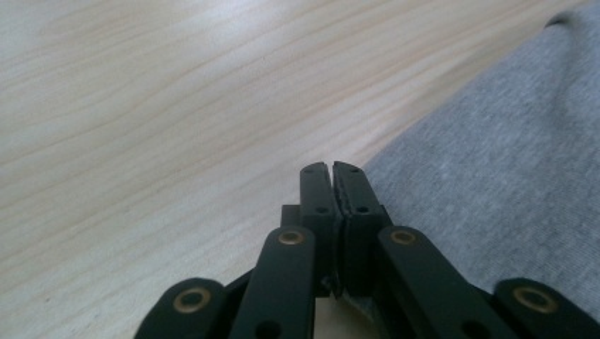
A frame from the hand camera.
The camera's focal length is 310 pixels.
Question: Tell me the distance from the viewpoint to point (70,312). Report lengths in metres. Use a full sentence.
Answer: Along the camera's viewing axis, point (70,312) is 0.098 metres out.

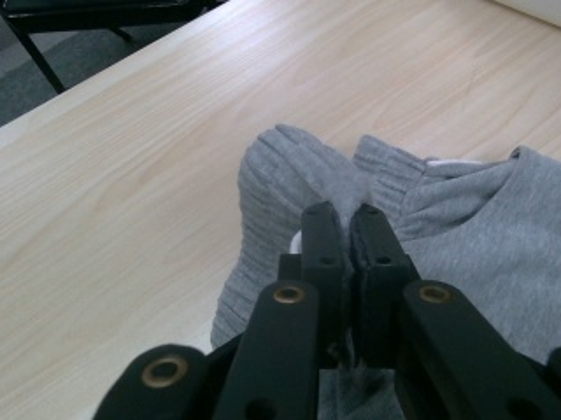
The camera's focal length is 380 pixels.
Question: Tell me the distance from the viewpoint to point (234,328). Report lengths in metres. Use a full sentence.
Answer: Along the camera's viewing axis, point (234,328) is 0.193 metres out.

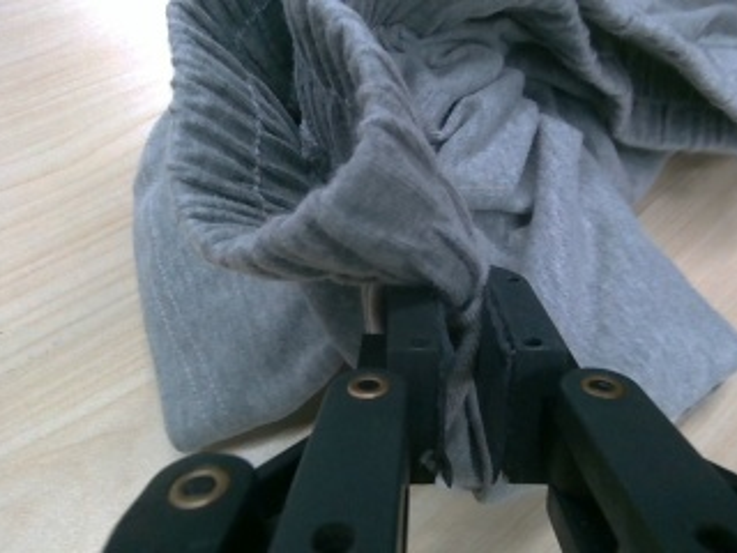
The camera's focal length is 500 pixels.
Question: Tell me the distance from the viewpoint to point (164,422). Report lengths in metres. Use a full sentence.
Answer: Along the camera's viewing axis, point (164,422) is 0.146 metres out.

